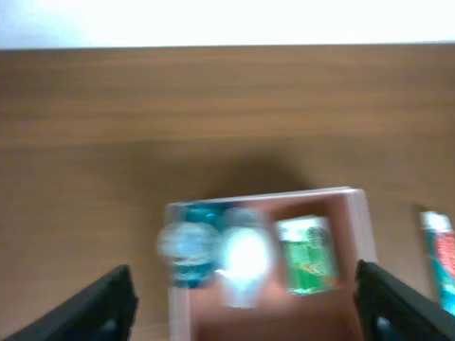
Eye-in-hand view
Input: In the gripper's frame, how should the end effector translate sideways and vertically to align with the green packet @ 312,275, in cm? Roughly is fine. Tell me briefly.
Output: Shift 7 centimetres right and 20 centimetres down.
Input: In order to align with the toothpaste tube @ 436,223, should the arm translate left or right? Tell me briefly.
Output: The toothpaste tube @ 436,223 is positioned to the gripper's right.
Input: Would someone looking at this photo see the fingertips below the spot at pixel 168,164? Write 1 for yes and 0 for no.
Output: 1.
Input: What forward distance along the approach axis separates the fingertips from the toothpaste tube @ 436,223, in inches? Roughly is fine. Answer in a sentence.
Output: The axial distance from the jaws to the toothpaste tube @ 436,223 is 11 inches.
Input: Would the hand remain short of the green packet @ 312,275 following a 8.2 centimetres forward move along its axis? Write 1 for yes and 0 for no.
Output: 1
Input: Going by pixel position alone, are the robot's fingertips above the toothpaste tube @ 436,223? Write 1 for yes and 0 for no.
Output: 0.
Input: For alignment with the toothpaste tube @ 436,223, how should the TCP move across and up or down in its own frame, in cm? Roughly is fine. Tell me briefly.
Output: Move 25 centimetres right and 17 centimetres down.
